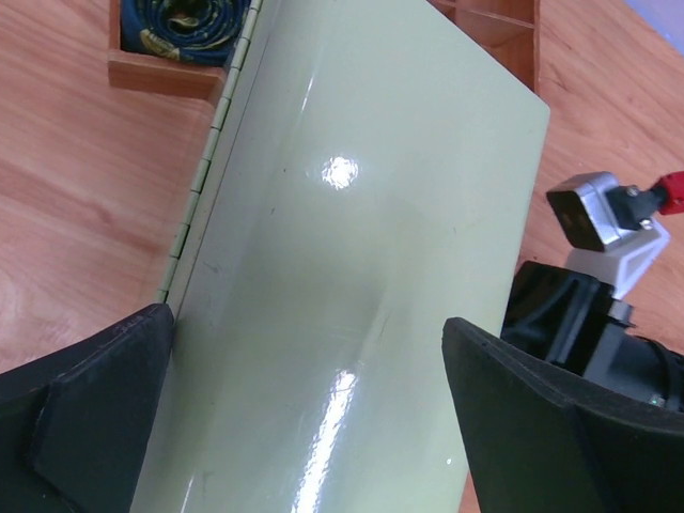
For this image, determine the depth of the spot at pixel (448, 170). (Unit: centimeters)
18.3 centimeters
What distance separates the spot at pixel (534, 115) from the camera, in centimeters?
21.5 centimeters
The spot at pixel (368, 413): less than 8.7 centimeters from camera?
No
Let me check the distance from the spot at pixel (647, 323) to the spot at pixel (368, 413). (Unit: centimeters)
51.2 centimeters
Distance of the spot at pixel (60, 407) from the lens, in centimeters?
7.8 centimeters
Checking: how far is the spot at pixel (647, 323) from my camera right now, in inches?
21.6 inches
